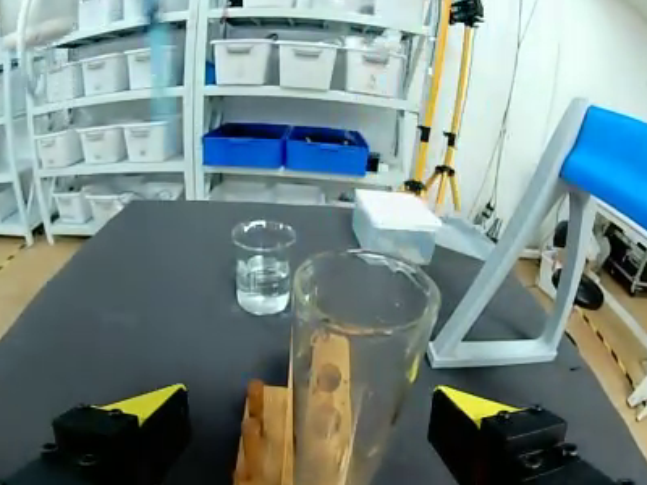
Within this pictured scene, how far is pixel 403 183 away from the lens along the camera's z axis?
5.662 ft

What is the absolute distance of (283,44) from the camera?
137.5 cm

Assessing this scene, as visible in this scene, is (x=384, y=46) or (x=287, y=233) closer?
(x=287, y=233)

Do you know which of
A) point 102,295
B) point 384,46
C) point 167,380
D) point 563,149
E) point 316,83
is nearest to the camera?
point 563,149

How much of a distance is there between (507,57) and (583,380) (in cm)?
244.7

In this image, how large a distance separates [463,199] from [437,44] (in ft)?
4.275

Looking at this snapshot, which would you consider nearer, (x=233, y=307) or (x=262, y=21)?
(x=233, y=307)

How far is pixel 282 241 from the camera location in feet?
1.160

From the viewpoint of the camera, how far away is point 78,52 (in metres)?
1.689

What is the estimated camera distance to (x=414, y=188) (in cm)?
168.9

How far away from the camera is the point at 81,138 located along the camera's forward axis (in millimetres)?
1593

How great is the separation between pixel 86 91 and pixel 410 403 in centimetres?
219.1

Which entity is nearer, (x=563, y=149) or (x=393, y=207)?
(x=563, y=149)

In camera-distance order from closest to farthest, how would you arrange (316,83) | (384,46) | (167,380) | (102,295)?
(167,380) → (102,295) → (384,46) → (316,83)

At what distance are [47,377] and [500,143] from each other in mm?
2647

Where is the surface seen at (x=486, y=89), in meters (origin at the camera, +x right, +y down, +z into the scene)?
(1.140, -1.095, 2.041)

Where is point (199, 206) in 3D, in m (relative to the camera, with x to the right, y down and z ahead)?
(-0.228, -0.070, 0.602)

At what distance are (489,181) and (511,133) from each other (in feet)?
1.400

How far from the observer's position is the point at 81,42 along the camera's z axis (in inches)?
58.80

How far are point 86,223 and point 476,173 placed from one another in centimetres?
275.4

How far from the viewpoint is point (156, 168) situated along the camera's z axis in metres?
1.698

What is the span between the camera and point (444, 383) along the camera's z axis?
285 mm

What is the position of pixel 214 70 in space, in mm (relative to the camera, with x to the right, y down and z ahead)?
(-561, -918, 1572)
